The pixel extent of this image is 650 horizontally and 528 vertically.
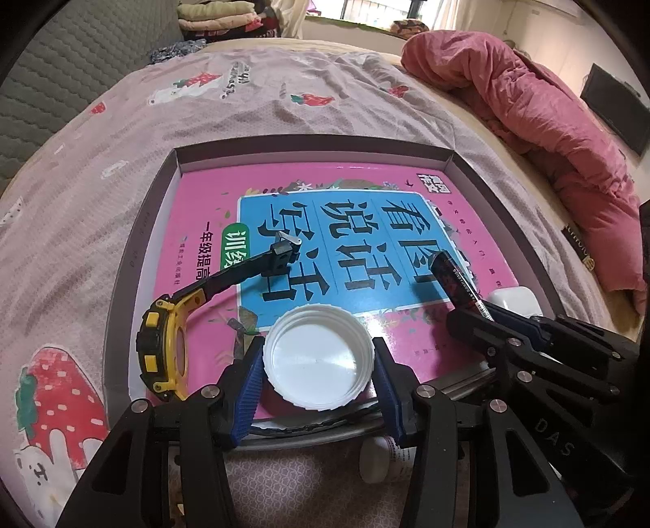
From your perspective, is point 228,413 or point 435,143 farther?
point 435,143

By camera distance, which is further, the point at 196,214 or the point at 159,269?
the point at 196,214

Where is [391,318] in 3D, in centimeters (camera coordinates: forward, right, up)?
(14.4, 4.2, -2.4)

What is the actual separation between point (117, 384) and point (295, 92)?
1.455 feet

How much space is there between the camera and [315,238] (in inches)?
6.71

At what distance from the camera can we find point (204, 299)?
4.71 inches

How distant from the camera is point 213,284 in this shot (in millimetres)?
120

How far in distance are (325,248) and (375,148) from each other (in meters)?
0.14

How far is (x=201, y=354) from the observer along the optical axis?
0.12 m

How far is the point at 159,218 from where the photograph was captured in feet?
0.51

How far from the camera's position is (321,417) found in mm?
106

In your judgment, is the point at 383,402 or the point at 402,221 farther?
the point at 402,221

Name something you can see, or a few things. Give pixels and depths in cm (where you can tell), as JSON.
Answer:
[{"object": "small white bottle", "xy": [381, 459], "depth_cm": 9.6}, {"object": "pink quilt", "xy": [548, 129]}, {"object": "white plastic lid", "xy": [319, 361], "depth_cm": 11.2}, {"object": "white earbud case", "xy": [514, 299], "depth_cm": 13.9}, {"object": "bedsheet", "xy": [283, 101], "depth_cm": 30.6}, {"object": "shallow box", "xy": [133, 259], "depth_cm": 12.1}]

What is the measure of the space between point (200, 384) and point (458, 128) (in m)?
0.50

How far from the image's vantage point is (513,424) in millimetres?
51

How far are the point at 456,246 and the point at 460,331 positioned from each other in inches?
3.58

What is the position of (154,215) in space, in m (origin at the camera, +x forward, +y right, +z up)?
(0.150, -0.121, 0.046)

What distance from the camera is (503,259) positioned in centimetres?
18.6
